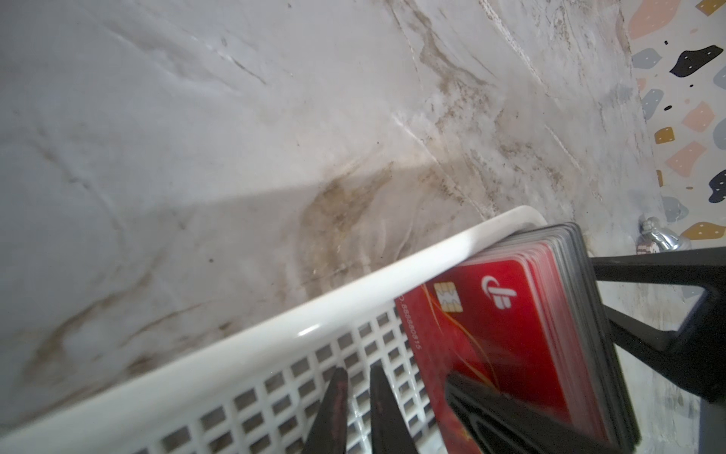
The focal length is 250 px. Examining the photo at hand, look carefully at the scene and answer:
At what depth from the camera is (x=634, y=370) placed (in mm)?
243

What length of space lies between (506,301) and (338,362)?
6.3cm

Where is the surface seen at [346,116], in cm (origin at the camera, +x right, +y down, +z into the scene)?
(-0.6, -5.2, 11.7)

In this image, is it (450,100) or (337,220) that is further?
(450,100)

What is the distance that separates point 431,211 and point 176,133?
113mm

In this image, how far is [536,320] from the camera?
2.91 inches

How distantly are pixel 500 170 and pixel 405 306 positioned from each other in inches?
4.72

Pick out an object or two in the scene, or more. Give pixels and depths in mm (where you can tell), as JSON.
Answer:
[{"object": "credit cards", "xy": [511, 334], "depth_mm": 80}, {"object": "white basket", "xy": [275, 334]}]

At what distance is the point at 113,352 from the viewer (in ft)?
0.233

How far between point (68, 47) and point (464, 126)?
17.2 cm

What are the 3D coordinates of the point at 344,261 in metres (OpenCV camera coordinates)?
(-0.006, 0.009, 0.108)

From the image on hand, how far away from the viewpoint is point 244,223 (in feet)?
0.299

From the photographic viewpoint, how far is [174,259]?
80 millimetres

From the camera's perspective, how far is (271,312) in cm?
9.2

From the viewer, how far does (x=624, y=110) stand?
1.031 feet

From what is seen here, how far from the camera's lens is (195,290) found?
0.269 feet

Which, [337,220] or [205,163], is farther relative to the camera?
[337,220]

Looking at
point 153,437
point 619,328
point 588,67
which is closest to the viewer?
point 153,437
